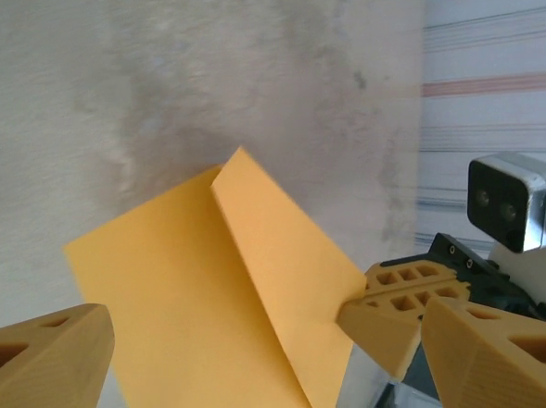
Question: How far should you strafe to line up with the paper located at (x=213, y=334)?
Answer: 25 millimetres to the left

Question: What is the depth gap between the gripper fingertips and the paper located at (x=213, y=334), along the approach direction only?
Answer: ~63 millimetres

